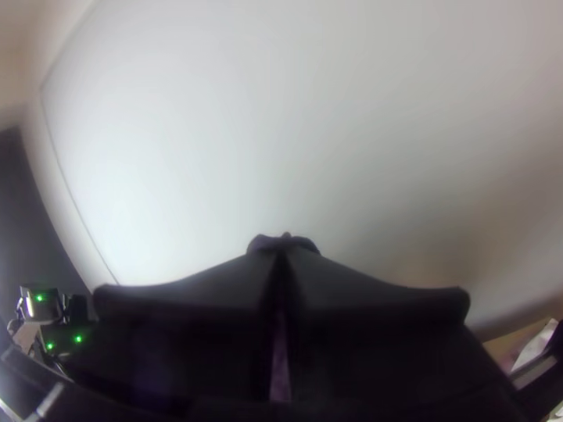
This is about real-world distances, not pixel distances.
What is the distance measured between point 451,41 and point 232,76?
17.45 inches

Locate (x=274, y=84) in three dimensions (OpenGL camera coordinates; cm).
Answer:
(-1.5, 24.6, -48.1)

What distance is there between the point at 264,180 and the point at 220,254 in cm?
26.7

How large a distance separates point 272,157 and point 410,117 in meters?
0.286

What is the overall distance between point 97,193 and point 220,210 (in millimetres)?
593

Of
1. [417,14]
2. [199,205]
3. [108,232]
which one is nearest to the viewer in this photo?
[417,14]

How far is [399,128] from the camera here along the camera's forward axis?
0.439 metres

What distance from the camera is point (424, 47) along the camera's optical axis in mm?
359

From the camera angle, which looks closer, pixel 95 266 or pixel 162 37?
pixel 162 37

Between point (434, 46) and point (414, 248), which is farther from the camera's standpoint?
point (414, 248)

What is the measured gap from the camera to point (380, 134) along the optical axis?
17.95 inches

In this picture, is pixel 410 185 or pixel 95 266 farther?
pixel 95 266

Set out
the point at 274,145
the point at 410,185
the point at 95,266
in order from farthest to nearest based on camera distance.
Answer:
1. the point at 95,266
2. the point at 274,145
3. the point at 410,185

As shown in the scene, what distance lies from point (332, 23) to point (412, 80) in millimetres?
180

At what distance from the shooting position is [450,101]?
38.5 cm

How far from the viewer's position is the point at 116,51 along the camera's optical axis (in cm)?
57.4

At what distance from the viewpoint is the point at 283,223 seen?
1.985 feet

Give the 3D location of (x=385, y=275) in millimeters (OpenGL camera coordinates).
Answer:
(236, -153, -575)

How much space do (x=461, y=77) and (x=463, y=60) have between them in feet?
0.111

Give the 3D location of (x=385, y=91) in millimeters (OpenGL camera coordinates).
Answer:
(188, 209, -420)

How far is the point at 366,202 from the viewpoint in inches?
20.43

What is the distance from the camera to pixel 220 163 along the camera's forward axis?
59.9 centimetres

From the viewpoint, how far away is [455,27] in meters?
0.320
